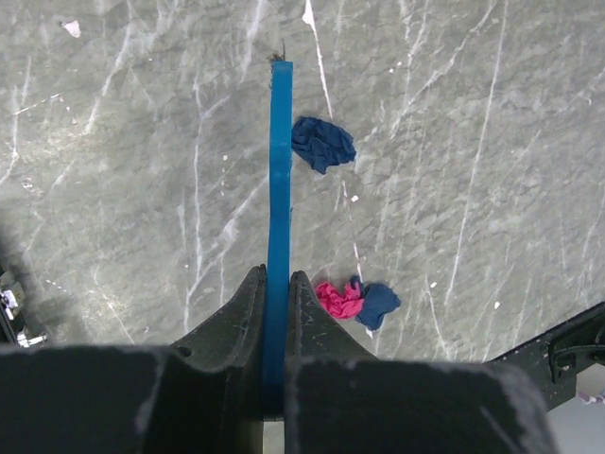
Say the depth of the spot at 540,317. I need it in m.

0.528 m

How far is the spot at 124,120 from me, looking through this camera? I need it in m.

0.301 m

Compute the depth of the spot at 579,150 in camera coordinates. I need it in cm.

49.3 cm

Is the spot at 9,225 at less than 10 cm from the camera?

No

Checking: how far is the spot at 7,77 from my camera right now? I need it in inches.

10.6 in

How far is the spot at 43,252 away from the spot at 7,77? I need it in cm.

12.2 cm

